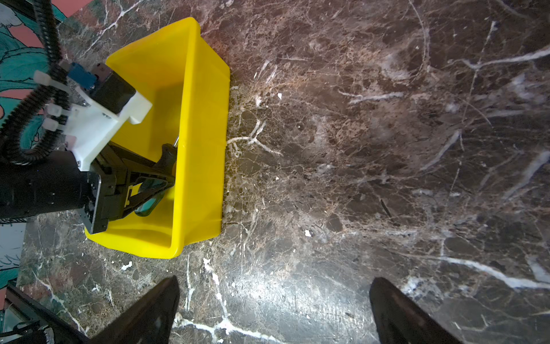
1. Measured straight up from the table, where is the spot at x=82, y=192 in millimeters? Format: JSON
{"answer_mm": 109}
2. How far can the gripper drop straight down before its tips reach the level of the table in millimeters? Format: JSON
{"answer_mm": 118}
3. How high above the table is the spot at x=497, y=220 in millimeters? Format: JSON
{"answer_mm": 0}
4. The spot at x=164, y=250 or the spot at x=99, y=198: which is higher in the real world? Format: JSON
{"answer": "spot at x=99, y=198"}
